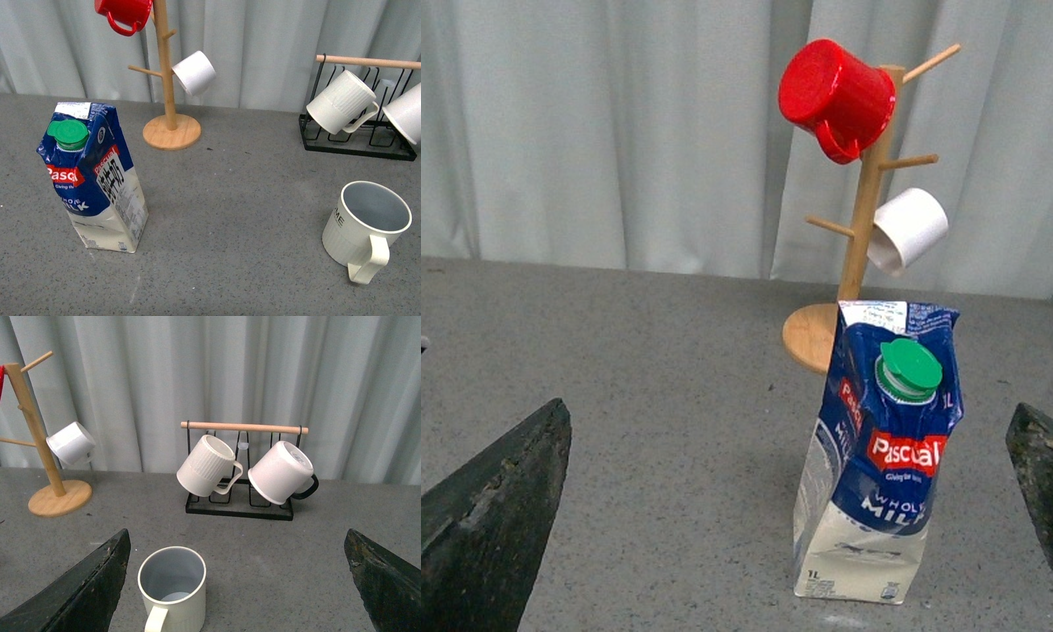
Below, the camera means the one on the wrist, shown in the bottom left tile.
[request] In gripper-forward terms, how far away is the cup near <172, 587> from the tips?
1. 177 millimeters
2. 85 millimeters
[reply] 1. 177 millimeters
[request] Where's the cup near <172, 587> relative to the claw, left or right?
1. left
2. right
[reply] 1. left
